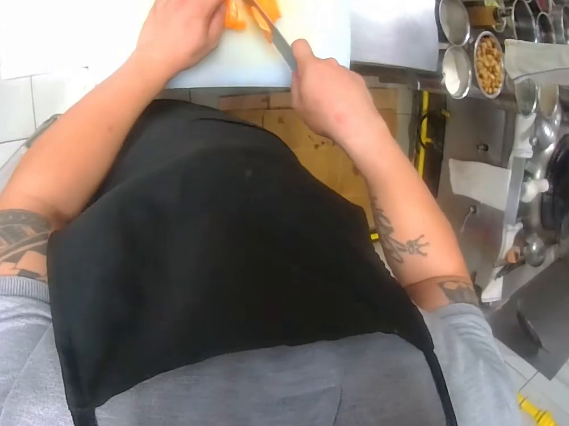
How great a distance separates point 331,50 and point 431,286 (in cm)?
36.9

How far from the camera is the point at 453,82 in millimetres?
724

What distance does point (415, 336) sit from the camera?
218 mm

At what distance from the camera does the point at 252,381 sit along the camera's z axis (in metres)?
0.164

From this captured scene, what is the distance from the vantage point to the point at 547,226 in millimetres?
1252

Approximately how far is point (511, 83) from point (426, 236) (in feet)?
2.567

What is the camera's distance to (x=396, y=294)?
0.247 metres

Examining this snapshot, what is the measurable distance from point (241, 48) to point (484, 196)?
1166mm

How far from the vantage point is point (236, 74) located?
1.511 ft

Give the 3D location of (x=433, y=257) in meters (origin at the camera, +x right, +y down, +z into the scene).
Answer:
(0.175, 0.052, 0.378)

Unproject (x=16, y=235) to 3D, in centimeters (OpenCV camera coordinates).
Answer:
(-19.1, 1.8, 19.8)

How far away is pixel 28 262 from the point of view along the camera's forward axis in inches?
7.48

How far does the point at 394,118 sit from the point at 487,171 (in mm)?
706

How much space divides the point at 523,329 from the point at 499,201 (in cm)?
49.4

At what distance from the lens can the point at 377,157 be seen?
0.362 metres

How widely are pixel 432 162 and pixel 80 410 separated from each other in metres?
1.761

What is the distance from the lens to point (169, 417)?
0.137m

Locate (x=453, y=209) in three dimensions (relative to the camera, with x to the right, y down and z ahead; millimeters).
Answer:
(728, -12, 1376)
